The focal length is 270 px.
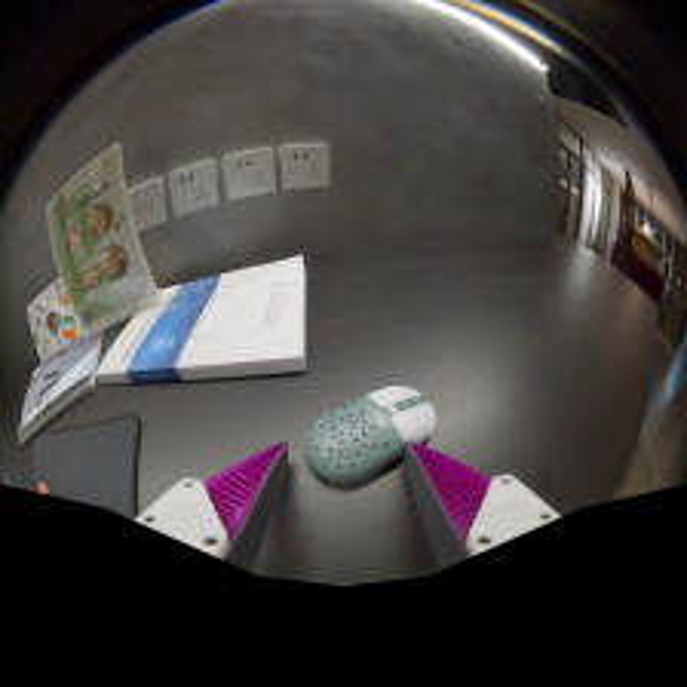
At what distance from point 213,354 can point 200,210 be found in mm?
295

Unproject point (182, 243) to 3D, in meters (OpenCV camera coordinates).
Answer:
(-0.296, -0.181, 0.402)

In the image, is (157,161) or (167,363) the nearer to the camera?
(167,363)

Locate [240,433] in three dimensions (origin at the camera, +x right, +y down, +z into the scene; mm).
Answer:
(-90, 80, 213)

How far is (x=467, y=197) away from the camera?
1.784ft

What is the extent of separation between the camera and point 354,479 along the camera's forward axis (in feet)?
0.55

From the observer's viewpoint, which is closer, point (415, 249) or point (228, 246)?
point (228, 246)

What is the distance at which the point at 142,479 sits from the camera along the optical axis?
16.2cm

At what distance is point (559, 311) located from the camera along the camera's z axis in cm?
36.5

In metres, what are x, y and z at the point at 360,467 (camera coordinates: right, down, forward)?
(0.011, 0.085, 0.168)

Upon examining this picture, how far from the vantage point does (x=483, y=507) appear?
0.249ft

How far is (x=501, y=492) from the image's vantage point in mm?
82

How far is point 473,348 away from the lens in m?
0.29

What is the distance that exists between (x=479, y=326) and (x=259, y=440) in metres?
0.30

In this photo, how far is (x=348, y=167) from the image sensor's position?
0.43 metres

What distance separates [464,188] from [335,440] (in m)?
0.64

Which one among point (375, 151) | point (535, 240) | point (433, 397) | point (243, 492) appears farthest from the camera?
point (535, 240)

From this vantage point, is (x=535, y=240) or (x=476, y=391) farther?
(x=535, y=240)

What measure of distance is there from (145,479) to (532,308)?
1.862 feet

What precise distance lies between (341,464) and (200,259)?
0.45 m

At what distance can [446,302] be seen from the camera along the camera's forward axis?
0.38m

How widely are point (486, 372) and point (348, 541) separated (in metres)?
0.22

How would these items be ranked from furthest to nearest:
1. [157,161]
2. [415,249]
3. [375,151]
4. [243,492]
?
[415,249] > [375,151] > [157,161] > [243,492]
